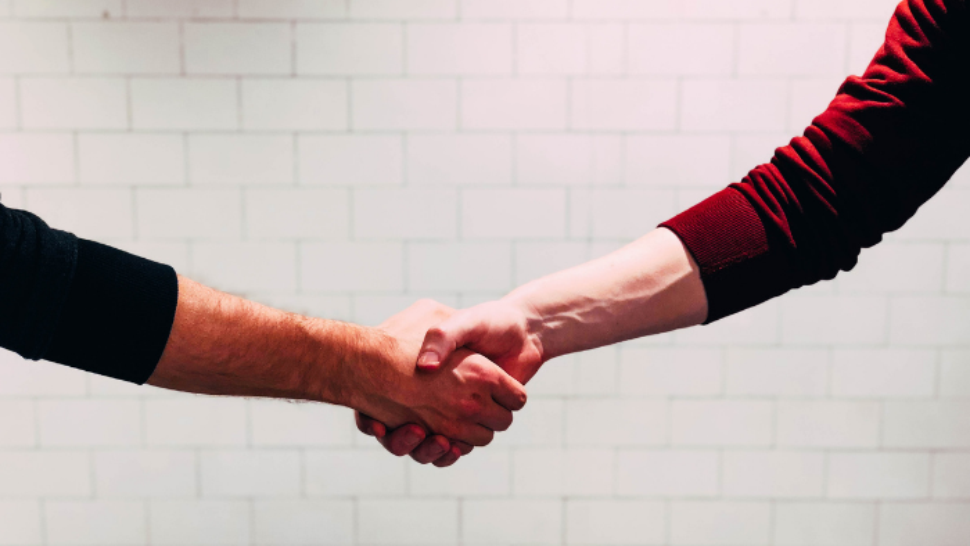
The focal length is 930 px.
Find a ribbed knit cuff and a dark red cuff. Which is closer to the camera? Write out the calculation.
Ribbed knit cuff: at (115, 313), depth ≈ 66.6 cm
Dark red cuff: at (732, 252), depth ≈ 74.6 cm
Comparison: 66.6 < 74.6
Closer: ribbed knit cuff
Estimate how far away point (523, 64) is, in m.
1.062
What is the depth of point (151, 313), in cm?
68.0
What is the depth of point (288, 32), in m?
1.057
